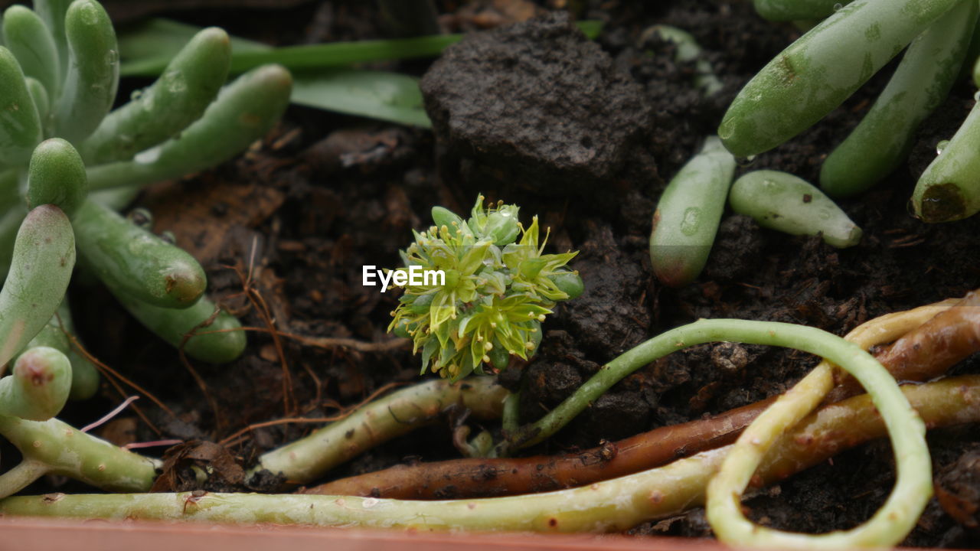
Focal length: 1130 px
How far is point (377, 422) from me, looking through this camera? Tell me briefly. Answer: Estimated at 7.5 inches.
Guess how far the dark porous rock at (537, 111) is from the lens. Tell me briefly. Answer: Around 7.6 inches.
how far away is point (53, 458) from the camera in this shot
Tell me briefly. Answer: Around 6.8 inches.
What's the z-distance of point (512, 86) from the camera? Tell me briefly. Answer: Roughly 7.7 inches.
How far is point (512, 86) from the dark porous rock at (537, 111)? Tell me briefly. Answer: Estimated: 0.3 inches.
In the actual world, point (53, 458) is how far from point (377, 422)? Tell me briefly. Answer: About 2.0 inches apart.
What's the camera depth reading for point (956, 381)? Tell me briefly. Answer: It's 6.3 inches away.
